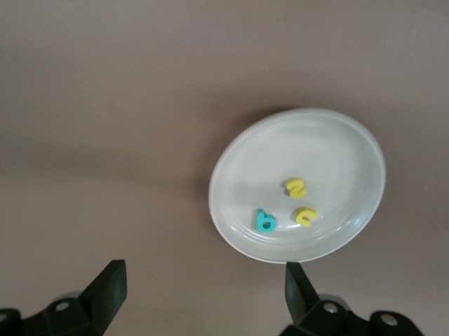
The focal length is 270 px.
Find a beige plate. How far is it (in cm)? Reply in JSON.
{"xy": [330, 160], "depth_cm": 30.9}
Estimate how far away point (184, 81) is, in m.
0.273
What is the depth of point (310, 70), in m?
0.273
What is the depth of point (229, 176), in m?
0.305
